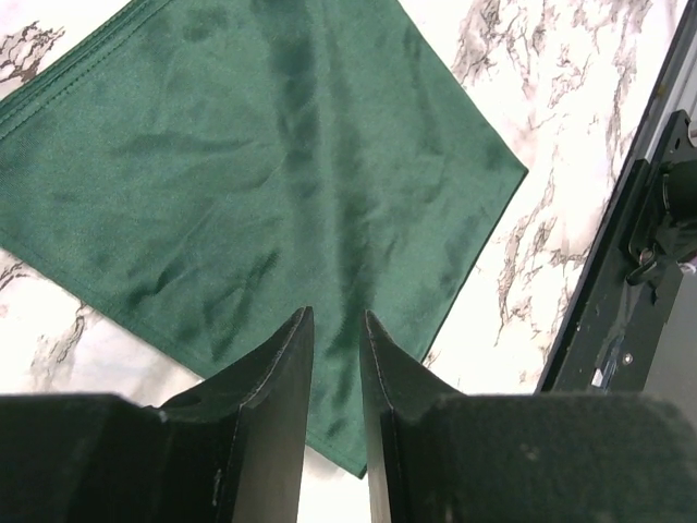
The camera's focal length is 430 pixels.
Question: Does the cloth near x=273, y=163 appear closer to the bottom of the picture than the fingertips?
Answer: No.

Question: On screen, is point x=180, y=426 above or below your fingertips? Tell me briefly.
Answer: Point x=180, y=426 appears below the fingertips in the image.

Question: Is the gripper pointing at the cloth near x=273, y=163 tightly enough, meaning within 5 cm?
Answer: Yes.

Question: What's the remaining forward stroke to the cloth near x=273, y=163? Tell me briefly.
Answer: Roughly 11.1 cm.

